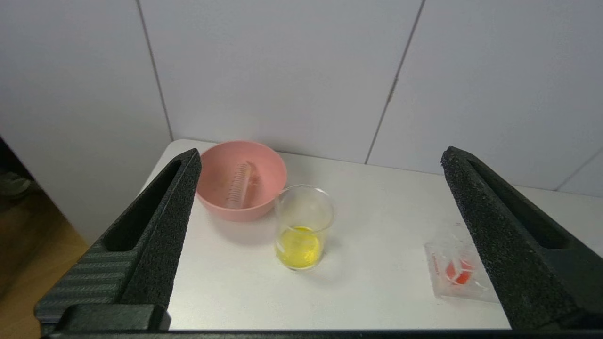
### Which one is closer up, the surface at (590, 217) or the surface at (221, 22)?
The surface at (221, 22)

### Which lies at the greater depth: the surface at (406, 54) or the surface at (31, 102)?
The surface at (31, 102)

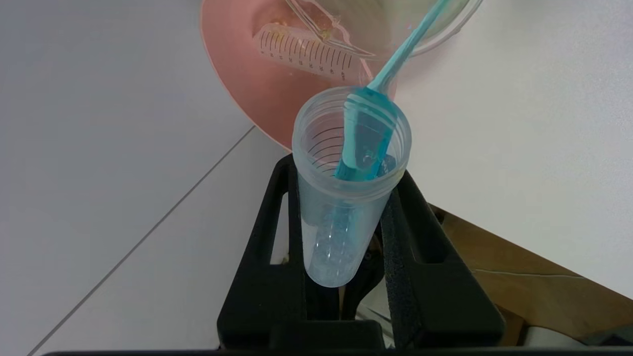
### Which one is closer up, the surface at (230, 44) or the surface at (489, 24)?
The surface at (489, 24)

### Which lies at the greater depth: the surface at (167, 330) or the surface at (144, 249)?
The surface at (167, 330)

